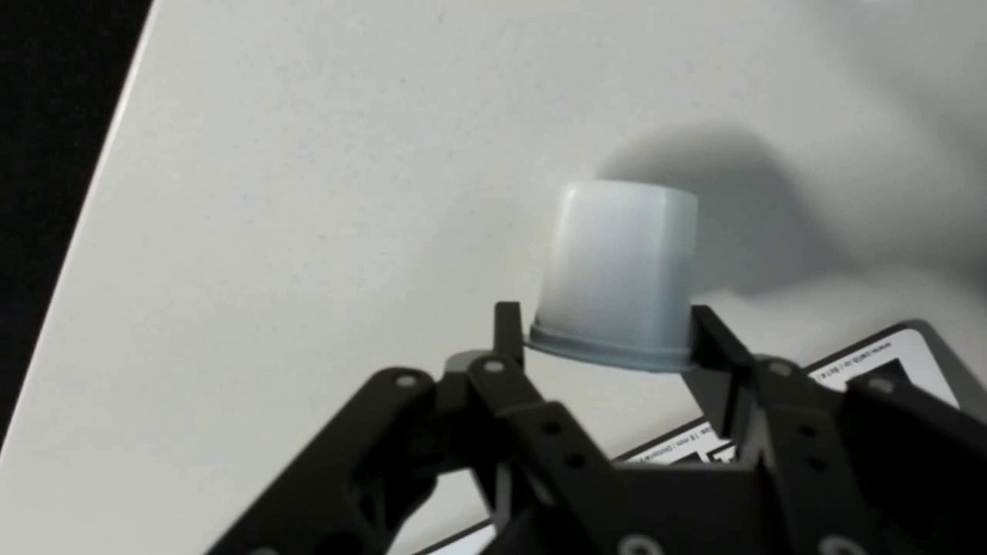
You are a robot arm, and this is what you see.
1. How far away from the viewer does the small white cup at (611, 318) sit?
Roughly 144 mm from the viewpoint.
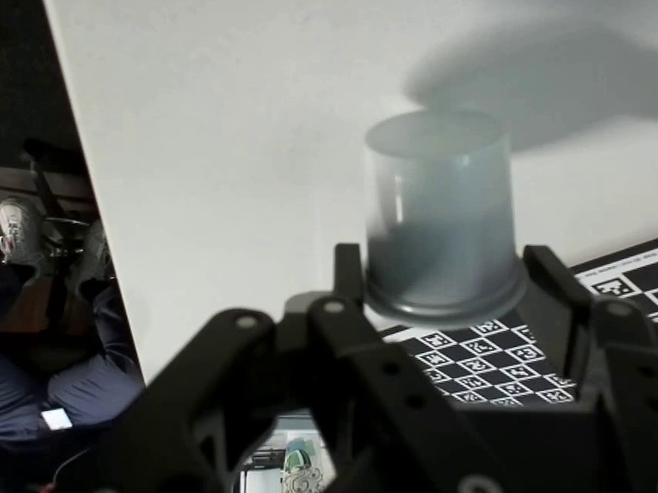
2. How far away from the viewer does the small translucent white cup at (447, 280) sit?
Roughly 145 mm from the viewpoint.
